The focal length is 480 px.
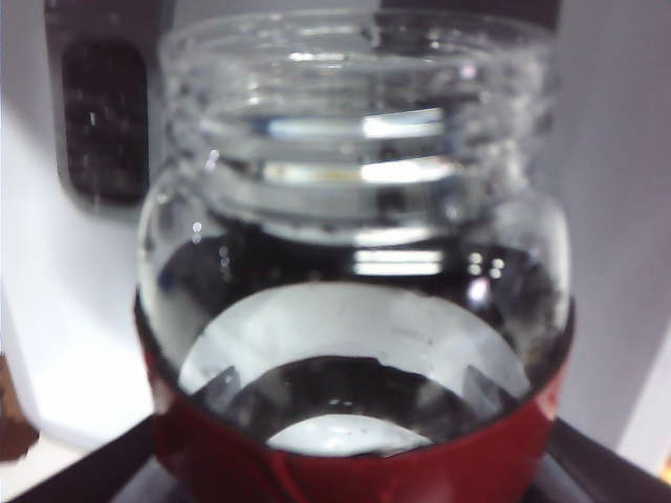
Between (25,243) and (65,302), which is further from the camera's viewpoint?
(65,302)

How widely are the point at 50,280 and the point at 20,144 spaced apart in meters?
0.061

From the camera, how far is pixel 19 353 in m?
0.210

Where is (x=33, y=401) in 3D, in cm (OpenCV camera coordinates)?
(-14.4, 7.1, 22.3)

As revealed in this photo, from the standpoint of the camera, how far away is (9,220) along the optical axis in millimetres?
189

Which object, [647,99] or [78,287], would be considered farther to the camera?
[78,287]

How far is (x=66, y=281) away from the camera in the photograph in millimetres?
214

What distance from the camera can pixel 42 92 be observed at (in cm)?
17.1

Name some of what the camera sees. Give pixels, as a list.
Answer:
- water bottle (356, 263)

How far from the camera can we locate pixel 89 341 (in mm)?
233

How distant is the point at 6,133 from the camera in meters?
0.176

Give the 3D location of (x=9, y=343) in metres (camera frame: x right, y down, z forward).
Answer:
(-0.143, 0.040, 0.206)

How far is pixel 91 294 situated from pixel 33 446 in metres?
0.090

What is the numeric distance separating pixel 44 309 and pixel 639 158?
0.250m

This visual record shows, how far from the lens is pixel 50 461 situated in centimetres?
23.1

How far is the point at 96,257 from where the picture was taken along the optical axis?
218 mm

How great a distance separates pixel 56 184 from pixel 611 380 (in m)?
0.242
